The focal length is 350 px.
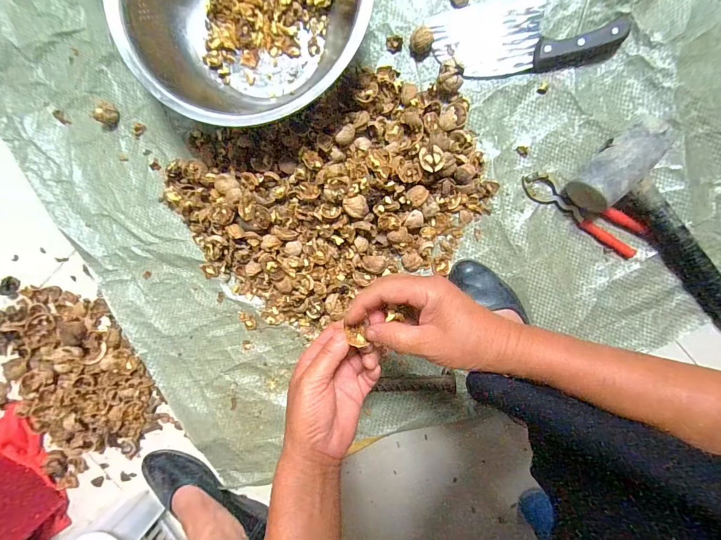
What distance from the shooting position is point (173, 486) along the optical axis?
538 millimetres

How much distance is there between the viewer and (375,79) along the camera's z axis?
46.9cm

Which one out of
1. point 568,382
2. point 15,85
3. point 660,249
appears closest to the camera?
point 568,382

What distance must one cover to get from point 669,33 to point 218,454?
0.863 meters

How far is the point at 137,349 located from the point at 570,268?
0.653 meters

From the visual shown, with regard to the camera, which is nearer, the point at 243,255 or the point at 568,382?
the point at 568,382

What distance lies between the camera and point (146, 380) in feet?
1.795

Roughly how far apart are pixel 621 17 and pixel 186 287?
0.701 m

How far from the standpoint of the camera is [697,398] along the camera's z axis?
0.713 ft

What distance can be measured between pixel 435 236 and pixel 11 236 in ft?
2.177

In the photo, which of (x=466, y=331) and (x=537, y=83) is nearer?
(x=466, y=331)

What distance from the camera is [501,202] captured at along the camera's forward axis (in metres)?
0.481

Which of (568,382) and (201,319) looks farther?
(201,319)

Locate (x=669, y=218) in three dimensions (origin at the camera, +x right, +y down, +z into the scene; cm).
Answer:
(38.7, -6.4, 43.5)

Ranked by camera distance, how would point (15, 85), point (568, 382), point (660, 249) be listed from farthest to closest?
point (15, 85), point (660, 249), point (568, 382)

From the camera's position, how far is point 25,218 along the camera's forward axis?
0.547m

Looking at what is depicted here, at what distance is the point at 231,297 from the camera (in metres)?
0.523

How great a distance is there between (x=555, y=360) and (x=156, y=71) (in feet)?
1.783

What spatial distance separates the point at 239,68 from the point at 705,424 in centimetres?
61.5

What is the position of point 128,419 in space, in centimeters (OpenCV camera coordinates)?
(-36.4, 23.5, 54.6)

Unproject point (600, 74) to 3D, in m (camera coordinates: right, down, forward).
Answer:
(0.321, -0.262, 0.465)

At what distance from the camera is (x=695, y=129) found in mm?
450

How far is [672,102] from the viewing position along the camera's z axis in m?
0.447
